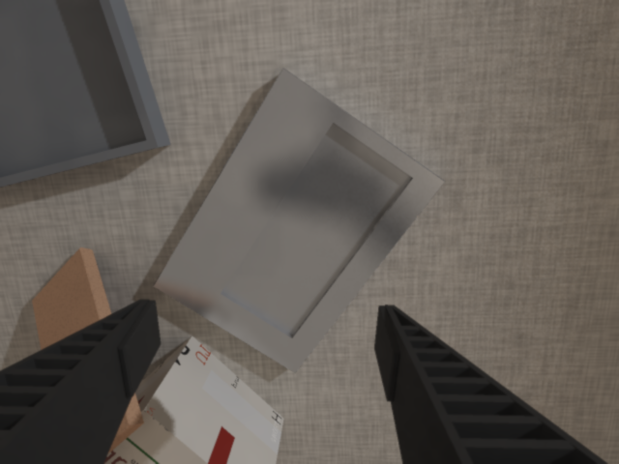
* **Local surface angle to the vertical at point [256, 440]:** 0°
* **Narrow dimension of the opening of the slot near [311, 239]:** 50 mm
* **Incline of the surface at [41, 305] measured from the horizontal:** 40°
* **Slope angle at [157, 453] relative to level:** 0°
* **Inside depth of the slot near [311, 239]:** 4 mm
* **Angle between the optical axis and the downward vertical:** 17°
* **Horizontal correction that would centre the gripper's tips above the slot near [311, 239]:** 8 mm
